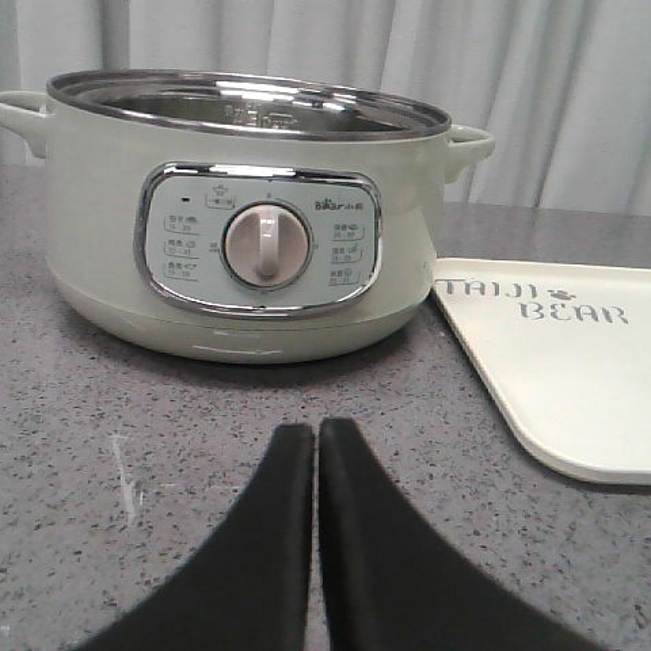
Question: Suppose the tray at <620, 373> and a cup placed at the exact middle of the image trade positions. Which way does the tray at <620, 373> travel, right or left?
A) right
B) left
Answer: B

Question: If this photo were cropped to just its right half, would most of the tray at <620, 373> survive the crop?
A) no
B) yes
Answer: B

